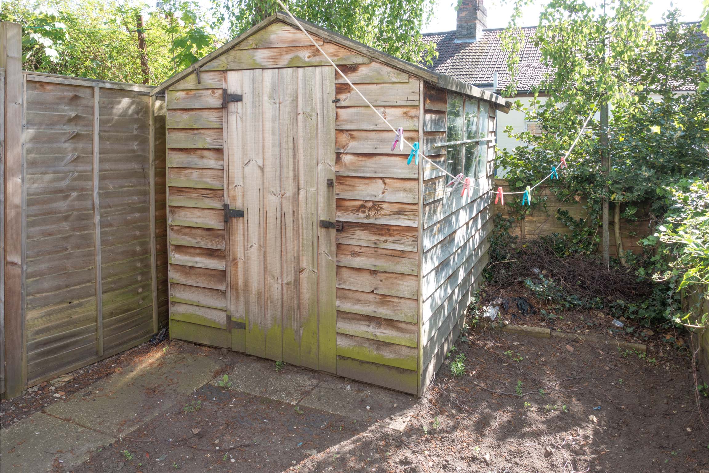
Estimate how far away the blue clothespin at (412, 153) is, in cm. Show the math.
Edge pixels: (417, 141), (415, 165)
Physical span ≈ 16.0 cm
Apparent span = √((417 − 415)² + (165 − 141)²) = 24 px
Focal length ≈ 530 px
Depth = focal length × physical span / apparent span = 530 × 16.0 / 24 = 353.3 cm
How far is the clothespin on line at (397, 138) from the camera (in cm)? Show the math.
Edge pixels: (400, 127), (400, 150)
Physical span ≈ 16.8 cm
Apparent span = 150 − 127 = 23 px
Depth = focal length × physical span / apparent span = 530 × 16.8 / 23 = 387.1 cm
